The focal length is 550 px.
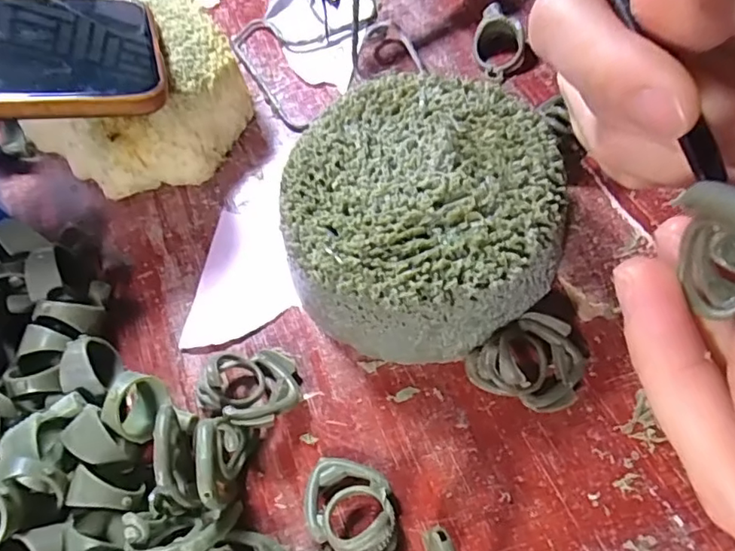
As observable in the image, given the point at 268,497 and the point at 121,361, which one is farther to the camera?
the point at 121,361

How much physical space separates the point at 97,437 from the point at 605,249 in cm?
20.7

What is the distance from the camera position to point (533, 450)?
19.5cm

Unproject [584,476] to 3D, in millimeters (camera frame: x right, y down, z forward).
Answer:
(74, 70, 190)

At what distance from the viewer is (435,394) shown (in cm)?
20.8

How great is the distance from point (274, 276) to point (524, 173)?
4.33 inches

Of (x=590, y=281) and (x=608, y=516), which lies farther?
(x=590, y=281)

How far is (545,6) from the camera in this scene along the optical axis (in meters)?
0.134

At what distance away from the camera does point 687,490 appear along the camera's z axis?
18.4 cm

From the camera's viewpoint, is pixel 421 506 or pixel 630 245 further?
pixel 630 245

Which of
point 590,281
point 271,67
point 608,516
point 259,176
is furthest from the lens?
point 271,67

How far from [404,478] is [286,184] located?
116 mm

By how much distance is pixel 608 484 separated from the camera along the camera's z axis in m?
0.187

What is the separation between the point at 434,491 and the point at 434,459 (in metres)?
0.011

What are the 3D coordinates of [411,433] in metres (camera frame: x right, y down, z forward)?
(0.016, 0.059, 0.202)

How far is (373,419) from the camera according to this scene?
0.676ft

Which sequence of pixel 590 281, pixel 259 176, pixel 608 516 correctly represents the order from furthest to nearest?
pixel 259 176, pixel 590 281, pixel 608 516

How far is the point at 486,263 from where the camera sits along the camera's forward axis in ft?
0.602

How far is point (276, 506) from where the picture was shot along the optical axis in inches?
7.67

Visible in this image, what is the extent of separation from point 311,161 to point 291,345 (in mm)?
73

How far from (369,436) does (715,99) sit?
146 millimetres

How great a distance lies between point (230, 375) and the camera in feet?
0.719

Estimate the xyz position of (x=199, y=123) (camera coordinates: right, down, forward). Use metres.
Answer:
(-0.075, -0.067, 0.250)
